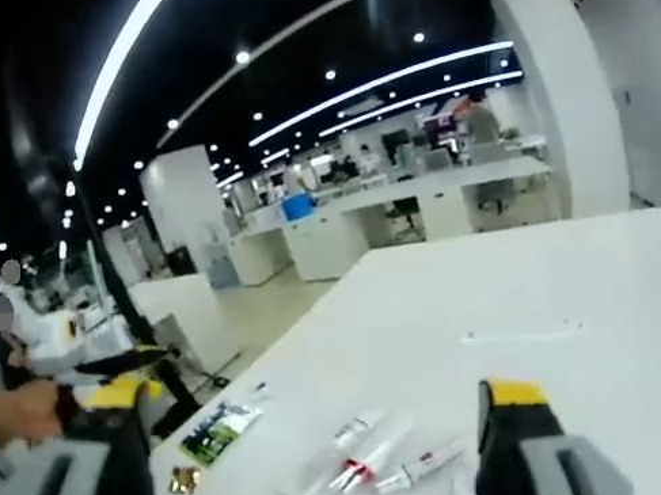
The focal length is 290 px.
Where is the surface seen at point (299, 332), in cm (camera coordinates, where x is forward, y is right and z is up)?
(72.2, -8.1, -22.5)

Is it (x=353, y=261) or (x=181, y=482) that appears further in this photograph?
(x=353, y=261)

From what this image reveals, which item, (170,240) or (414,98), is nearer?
(170,240)

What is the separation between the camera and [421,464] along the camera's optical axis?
0.815 ft

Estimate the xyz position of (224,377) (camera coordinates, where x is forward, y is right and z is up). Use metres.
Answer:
(1.779, -0.751, -0.932)

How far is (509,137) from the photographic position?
154.60 inches

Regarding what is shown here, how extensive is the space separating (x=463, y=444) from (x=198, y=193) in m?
4.90

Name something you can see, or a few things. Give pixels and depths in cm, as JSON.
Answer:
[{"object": "tubes", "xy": [368, 463], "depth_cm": 26.7}, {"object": "green sachet", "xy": [219, 431], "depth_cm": 42.0}]

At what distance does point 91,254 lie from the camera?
0.43 meters

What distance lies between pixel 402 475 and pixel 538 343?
0.32m

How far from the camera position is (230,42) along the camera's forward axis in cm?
232.2

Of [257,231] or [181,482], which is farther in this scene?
[257,231]

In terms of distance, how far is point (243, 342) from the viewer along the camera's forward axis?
2324mm

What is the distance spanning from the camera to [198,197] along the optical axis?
4367 millimetres

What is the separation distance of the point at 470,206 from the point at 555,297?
2.06 m

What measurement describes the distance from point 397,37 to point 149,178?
14.769ft

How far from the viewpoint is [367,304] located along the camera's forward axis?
2.490 feet

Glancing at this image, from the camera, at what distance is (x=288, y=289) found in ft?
10.83
